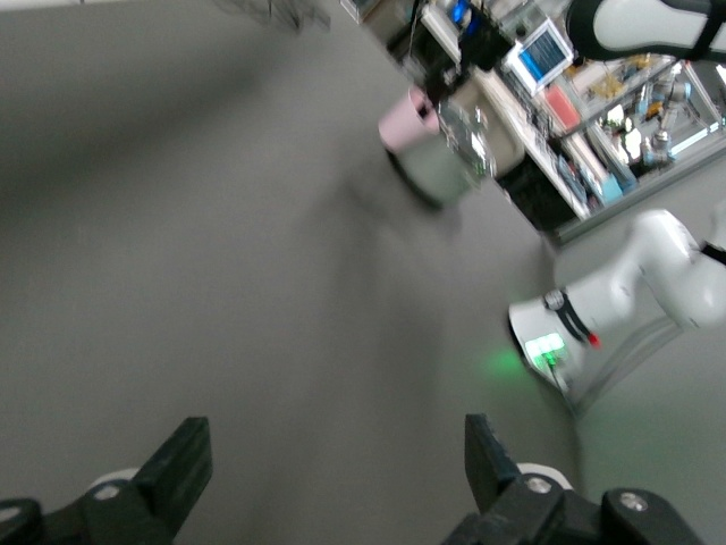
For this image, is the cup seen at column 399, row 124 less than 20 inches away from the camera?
No.

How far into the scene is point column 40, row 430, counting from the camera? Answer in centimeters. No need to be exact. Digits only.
33

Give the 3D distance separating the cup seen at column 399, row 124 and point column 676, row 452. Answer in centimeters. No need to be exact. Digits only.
90

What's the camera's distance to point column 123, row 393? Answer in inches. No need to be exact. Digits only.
15

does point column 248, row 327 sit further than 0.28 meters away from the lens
Yes.

